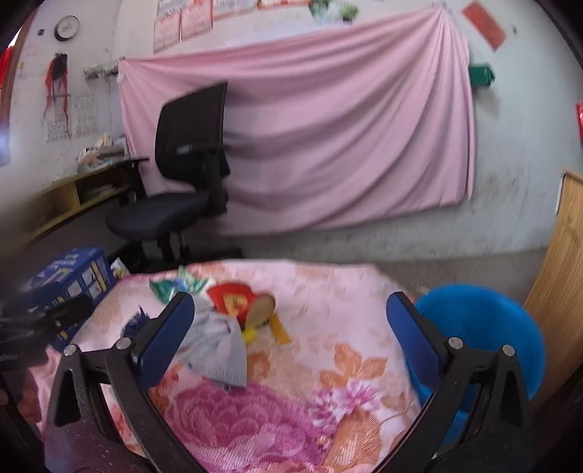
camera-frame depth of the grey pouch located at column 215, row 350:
17.8cm.
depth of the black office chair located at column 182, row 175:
96.2cm.
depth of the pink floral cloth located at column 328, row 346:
21.7cm.
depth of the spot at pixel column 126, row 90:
79.3cm.
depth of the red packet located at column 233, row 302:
24.4cm.
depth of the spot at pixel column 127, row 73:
75.4cm.
